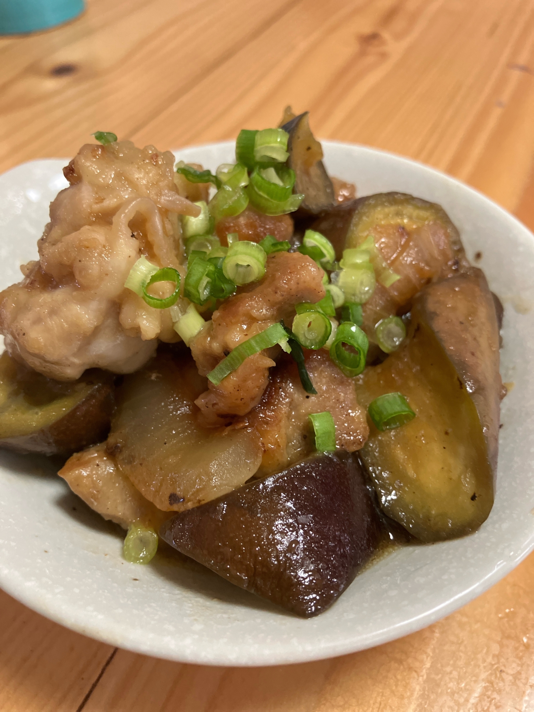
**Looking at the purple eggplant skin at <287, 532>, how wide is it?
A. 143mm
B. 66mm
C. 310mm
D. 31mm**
D.

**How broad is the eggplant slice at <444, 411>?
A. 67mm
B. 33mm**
B.

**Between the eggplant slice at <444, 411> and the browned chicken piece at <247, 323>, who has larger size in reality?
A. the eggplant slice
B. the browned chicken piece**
A.

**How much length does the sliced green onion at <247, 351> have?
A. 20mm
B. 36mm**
A.

